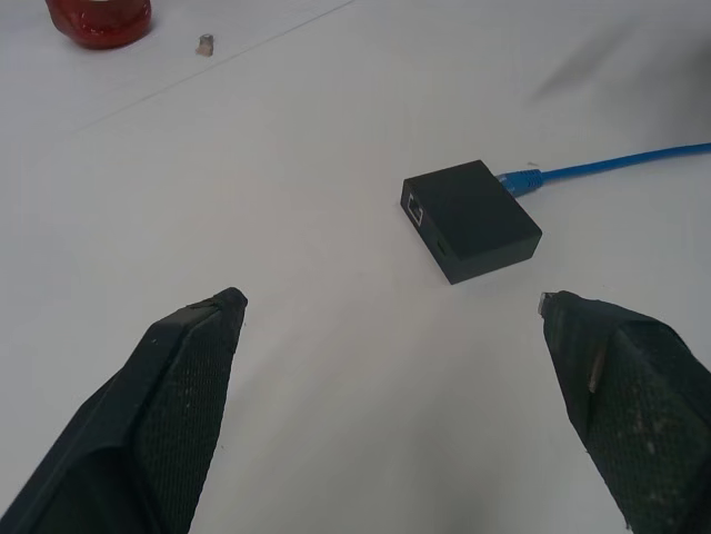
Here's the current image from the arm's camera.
Q1. Do you think point <649, 462> or point <539, 209> is closer to the camera?
A1. point <649, 462>

Q2. Which is at a greater distance from the camera, point <628, 458> or point <120, 19>?
A2. point <120, 19>

Q3. How long would a straight line from point <628, 458> to point <653, 416> be (centimetres)? No need to be exact.
A3. 1

Q4. How far from point <120, 19> is point <649, 462> (centimetres)? No need to be exact.
A4. 41

Q5. Roughly how far is point <539, 209> from point <632, 468> in the actual scene (centimetres)? No need to be exact.
A5. 18

Q6. distance from camera to point <632, 468> (centimetres)? No need to be exact.
A6. 7

